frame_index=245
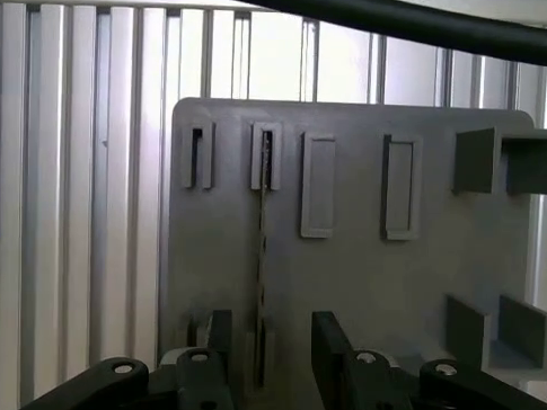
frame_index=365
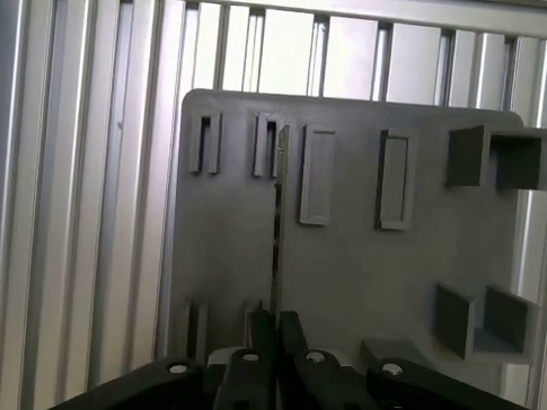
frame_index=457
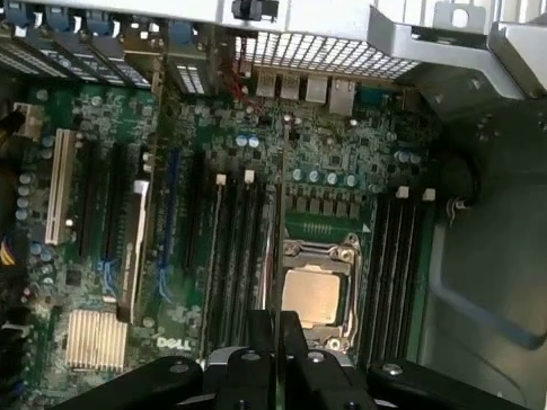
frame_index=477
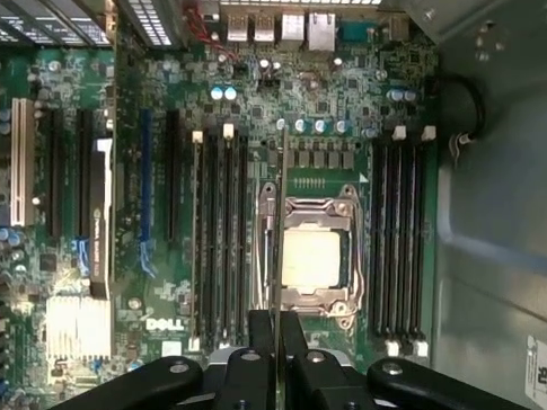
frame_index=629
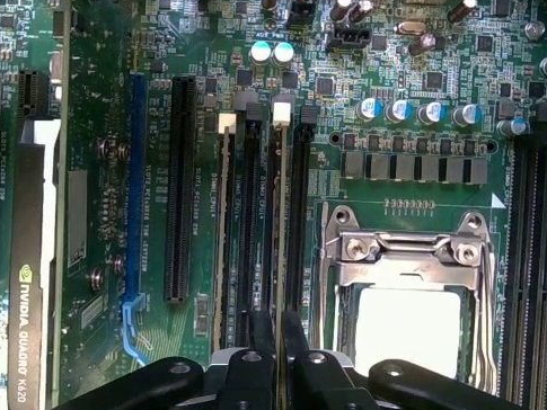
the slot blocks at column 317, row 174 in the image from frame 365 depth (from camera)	26 cm
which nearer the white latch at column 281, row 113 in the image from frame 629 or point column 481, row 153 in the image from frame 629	The white latch at column 281, row 113 in the image from frame 629
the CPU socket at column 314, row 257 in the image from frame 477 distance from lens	31 cm
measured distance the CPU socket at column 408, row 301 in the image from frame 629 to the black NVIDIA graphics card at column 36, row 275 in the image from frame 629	14 cm
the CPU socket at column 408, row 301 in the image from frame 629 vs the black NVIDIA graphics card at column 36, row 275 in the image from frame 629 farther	The CPU socket
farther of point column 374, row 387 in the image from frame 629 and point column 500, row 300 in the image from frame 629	Point column 500, row 300 in the image from frame 629
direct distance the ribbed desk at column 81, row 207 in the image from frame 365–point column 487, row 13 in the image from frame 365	28 cm
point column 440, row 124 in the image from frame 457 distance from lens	35 cm
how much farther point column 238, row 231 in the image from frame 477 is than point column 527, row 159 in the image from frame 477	8 cm
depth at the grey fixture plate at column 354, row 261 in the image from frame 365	27 cm
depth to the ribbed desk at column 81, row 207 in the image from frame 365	26 cm
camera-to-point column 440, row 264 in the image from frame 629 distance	19 cm
